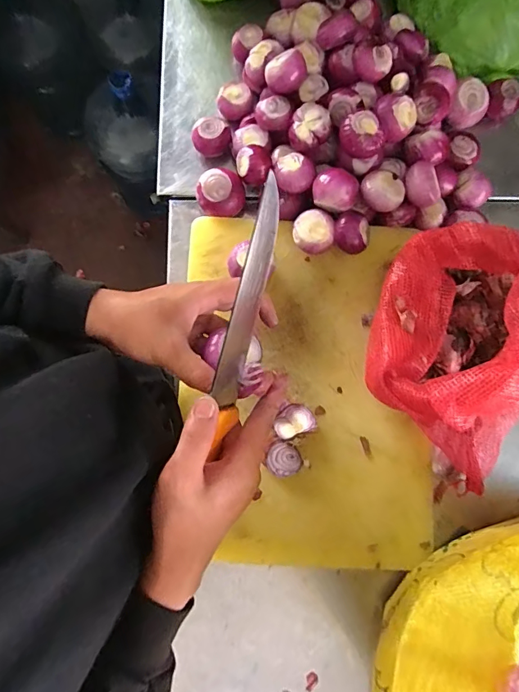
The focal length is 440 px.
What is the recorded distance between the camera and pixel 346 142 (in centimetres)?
48.5

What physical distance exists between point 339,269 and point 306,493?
26.9 cm

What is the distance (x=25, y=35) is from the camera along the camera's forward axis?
997mm

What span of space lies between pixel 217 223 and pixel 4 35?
3.003 feet

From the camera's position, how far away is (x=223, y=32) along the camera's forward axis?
0.593 m

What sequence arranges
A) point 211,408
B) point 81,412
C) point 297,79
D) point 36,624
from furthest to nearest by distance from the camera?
point 297,79, point 211,408, point 81,412, point 36,624

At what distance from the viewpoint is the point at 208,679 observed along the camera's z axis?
1.698 ft

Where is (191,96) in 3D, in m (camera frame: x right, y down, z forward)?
(-0.094, -0.343, 0.575)

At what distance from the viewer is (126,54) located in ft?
3.344

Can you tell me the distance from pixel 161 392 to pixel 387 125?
0.398 m

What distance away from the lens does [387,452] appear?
522 mm

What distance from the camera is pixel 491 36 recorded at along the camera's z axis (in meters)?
0.528

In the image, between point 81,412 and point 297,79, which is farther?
point 297,79

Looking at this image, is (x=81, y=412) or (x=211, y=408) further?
(x=211, y=408)

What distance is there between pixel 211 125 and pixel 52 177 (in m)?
0.922

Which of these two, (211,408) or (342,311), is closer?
(211,408)

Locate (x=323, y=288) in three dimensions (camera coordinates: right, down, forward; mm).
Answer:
(79, -73, 539)

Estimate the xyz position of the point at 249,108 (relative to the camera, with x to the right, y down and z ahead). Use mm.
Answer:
(-13, -314, 553)

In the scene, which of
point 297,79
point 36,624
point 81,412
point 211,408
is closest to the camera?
point 36,624

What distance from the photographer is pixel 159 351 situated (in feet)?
1.175

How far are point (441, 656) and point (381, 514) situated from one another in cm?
20.4

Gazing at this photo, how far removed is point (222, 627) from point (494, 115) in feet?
2.391

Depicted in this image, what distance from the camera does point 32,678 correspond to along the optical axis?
0.216 m
